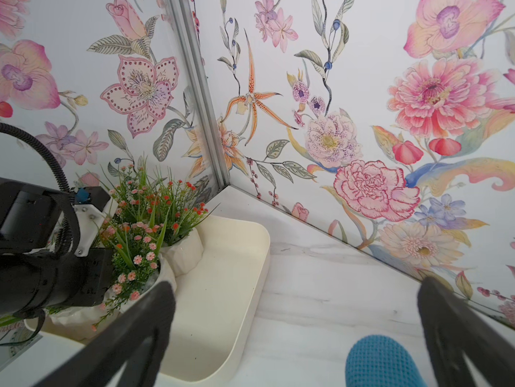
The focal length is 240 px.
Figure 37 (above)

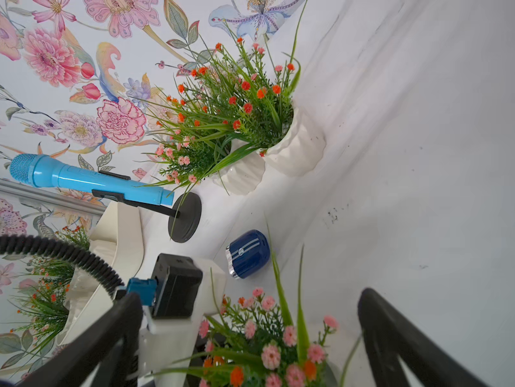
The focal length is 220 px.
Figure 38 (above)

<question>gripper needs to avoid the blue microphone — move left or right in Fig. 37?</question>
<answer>Left.</answer>
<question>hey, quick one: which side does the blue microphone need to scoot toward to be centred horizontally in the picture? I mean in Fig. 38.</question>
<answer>Right.</answer>
